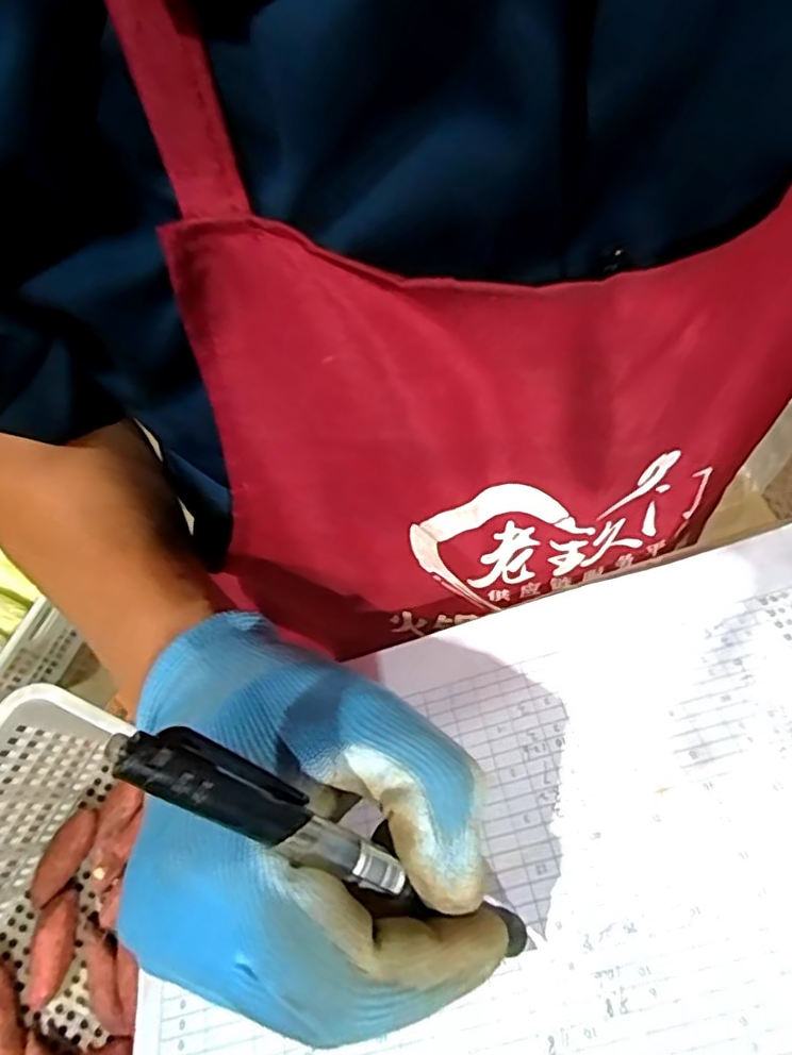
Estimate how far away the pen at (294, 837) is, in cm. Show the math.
Opposite edges: (113, 736), (528, 933)
Real span parallel to the image plane: about 11.7 cm
Span in the image = sqrt((528 - 113)^2 + (933 - 736)^2) = 459 px
Focal length: about 650 px
Depth = focal length * real span / span in the image = 650 * 11.7 / 459 = 16.6 cm
